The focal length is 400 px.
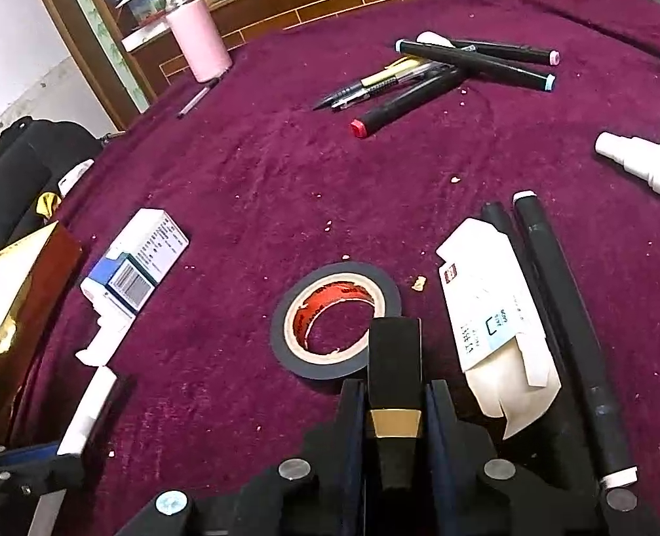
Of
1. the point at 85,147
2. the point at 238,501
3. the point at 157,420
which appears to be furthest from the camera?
the point at 85,147

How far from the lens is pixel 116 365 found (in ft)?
0.765

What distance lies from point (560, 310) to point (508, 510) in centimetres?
10.3

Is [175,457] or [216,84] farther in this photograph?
[216,84]

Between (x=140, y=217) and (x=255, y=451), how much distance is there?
0.193 meters

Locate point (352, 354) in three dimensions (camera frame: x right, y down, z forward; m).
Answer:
(0.009, 0.035, 0.160)

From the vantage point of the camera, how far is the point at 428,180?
0.238 metres

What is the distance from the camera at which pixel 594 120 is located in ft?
0.739

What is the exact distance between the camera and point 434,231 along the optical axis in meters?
0.209

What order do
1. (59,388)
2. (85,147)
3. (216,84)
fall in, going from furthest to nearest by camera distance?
(85,147)
(216,84)
(59,388)

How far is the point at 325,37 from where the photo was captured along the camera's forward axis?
54.4cm

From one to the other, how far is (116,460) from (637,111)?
41.5 centimetres

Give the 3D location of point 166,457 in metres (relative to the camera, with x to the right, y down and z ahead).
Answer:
(-0.086, 0.093, 0.176)

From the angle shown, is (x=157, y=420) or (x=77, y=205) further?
(x=77, y=205)

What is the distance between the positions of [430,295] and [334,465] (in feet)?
0.386

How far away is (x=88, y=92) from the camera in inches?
57.48

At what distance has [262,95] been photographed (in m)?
0.447

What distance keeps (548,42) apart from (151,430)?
0.479m

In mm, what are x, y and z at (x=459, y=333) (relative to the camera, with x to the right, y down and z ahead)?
(51, 26, 152)

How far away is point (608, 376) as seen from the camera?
0.115 metres

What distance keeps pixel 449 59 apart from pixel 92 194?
44.9 cm

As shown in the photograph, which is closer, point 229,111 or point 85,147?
point 229,111

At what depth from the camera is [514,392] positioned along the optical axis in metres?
0.121
